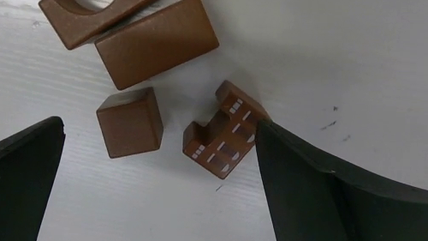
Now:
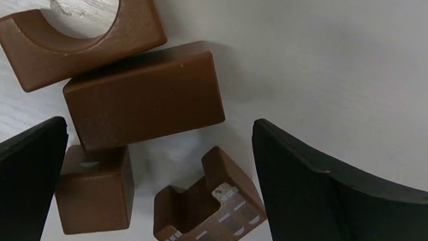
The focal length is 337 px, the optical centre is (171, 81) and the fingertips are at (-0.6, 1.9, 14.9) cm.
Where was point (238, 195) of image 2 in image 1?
[243, 106]
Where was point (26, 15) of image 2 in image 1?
out of view
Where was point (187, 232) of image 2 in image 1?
[209, 145]
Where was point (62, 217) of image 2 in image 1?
[107, 143]
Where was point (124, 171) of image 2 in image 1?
[150, 102]
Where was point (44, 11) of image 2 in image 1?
out of view
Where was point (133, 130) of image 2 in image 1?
[150, 65]
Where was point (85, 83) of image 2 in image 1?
[109, 36]
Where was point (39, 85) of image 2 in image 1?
[78, 42]
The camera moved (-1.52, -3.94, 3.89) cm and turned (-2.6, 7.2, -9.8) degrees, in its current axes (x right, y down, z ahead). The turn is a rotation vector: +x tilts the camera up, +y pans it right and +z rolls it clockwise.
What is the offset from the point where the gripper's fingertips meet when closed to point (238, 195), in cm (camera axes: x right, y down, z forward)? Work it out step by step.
Same point in image 1: (243, 106)
Lens distortion: small
Corrected for the turn = (243, 106) rotated by (2.6, -7.2, 9.8) degrees = (196, 98)
Disparity in y = 98 - 195 = -97 px
Pixels from centre = 98 - 81 = 17 px
Depth = (focal length * move down - pixels from centre * move ahead) / disparity = (337 * (-3.94) - 17 * 3.89) / (-97) = (-1327.78 - 66.13) / (-97) = -1393.91 / (-97) = 14.4 cm
Right of the camera = (x - centre x) * depth / focal length = (238 - 171) * 14.4 / 337 = 2.9 cm
Down from the camera = (y - centre y) * depth / focal length = (195 - 81) * 14.4 / 337 = 4.9 cm
From the fingertips = (right, down, depth) - fingertips = (2.9, 4.9, 14.4) - (-0.6, 1.9, 14.9) = (3.5, 3.0, -0.5) cm
Between the fingers? maybe
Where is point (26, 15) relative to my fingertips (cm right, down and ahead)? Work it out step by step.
Same point in image 1: out of view, so can't triangulate
Depth ≈ 13.2 cm
Right of the camera = (x - centre x) * depth / focal length = (26 - 171) * 13.2 / 337 = -5.7 cm
Down from the camera = (y - centre y) * depth / focal length = (15 - 81) * 13.2 / 337 = -2.6 cm
From the fingertips = (right, down, depth) - fingertips = (-5.7, -2.6, 13.2) - (-0.6, 1.9, 14.9) = (-5.1, -4.5, -1.7) cm
Between the fingers? no
